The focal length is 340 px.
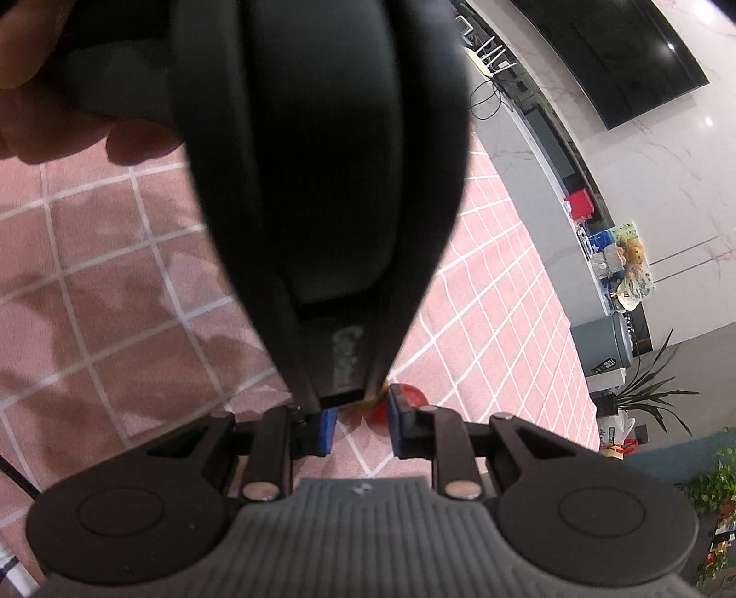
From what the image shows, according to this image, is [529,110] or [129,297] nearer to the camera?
[129,297]

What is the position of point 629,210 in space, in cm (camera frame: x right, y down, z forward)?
(130.7, -48.1, 126.2)

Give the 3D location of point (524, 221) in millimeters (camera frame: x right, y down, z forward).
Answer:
(737, -400, 1422)

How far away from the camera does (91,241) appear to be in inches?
4.14

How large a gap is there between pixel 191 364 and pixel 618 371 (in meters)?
1.853

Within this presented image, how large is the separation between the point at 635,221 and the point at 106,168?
1.891 m

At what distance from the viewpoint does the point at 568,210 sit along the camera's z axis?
133.4 centimetres

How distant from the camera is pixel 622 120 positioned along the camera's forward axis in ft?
3.410

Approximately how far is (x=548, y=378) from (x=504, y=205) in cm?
22.7

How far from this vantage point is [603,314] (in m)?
1.329

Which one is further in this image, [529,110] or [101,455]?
[529,110]

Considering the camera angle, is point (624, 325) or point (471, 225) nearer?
point (471, 225)

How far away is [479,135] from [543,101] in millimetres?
439

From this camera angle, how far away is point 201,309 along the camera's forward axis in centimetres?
13.4

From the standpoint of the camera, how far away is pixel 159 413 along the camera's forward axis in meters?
0.110

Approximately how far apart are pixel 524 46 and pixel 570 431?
179.0 centimetres

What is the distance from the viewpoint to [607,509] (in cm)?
4.1

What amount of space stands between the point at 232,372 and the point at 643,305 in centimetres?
197.4

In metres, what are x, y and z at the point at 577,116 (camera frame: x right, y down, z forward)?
(1.038, -0.931, 1.237)

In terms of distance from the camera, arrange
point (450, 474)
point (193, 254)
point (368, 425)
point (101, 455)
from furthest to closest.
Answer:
point (368, 425) > point (193, 254) > point (101, 455) > point (450, 474)

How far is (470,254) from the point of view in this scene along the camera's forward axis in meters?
0.301

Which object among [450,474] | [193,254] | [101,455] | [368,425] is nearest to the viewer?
[450,474]

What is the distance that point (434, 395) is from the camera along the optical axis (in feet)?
0.706
